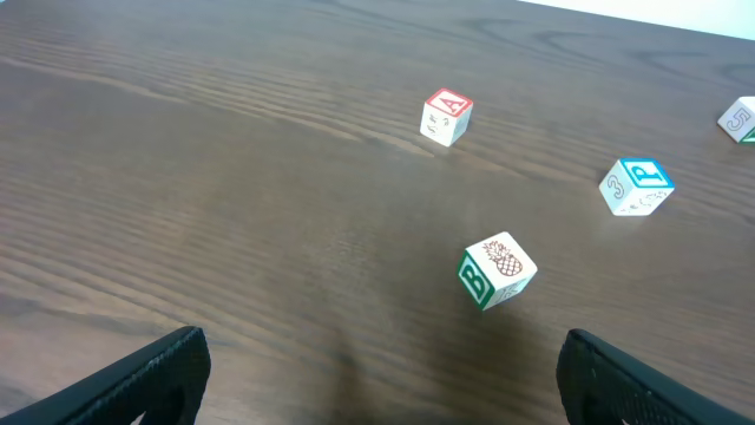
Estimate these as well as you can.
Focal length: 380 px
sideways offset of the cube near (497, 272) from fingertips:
Right: 0.06 m
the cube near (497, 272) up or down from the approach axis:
Down
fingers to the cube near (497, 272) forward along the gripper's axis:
0.10 m
